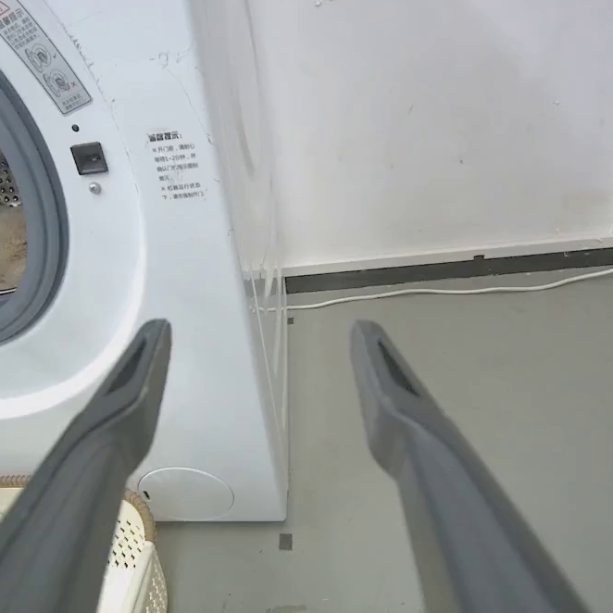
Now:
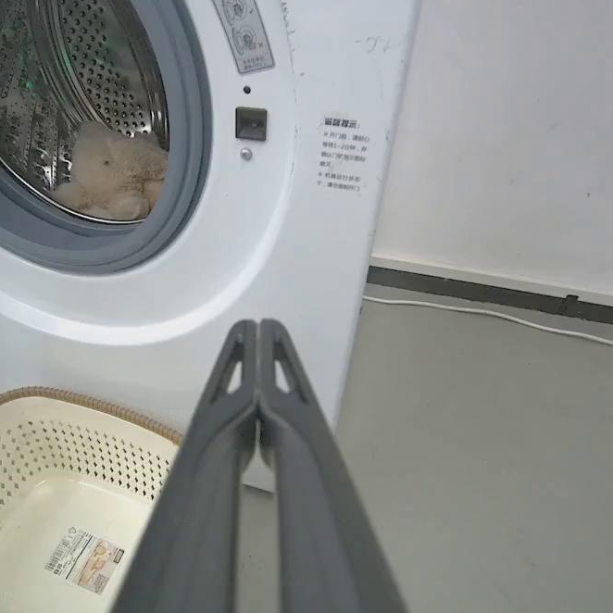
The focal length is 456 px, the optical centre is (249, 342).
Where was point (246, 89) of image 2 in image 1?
[74, 127]
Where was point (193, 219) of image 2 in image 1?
[68, 264]
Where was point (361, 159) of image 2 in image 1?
[194, 165]
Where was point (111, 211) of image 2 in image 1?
[8, 282]
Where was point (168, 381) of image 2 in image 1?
hidden
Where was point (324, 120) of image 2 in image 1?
[149, 138]
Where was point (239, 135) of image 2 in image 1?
[82, 172]
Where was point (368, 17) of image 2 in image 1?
[155, 32]
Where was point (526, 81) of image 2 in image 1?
[371, 76]
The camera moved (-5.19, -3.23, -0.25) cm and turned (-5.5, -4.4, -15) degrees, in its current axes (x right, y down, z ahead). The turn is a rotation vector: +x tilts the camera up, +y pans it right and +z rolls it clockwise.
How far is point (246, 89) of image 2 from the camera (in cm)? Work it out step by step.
Same point in image 1: (74, 127)
Lens distortion: small
Without the rotation = (74, 127) rotated by (5.5, 4.4, 15) degrees = (173, 41)
Parallax in x = 173 - 246 = -73 px
Pixels from centre = 173 - 249 = -76 px
Depth = (focal length * move right - pixels from centre * move ahead) / parallax = (456 * (-5.19) - (-76) * (-0.25)) / (-73) = (-2366.64 - 19) / (-73) = -2385.64 / (-73) = 32.7 cm
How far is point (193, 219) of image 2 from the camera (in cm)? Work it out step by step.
Same point in image 1: (68, 264)
Lens distortion: small
Without the rotation = (68, 264) rotated by (5.5, 4.4, 15) degrees = (135, 181)
Parallax in x = 135 - 193 = -58 px
Pixels from centre = 135 - 249 = -114 px
Depth = (focal length * move right - pixels from centre * move ahead) / parallax = (456 * (-5.19) - (-114) * (-0.25)) / (-58) = (-2366.64 - 28.5) / (-58) = -2395.14 / (-58) = 41.3 cm
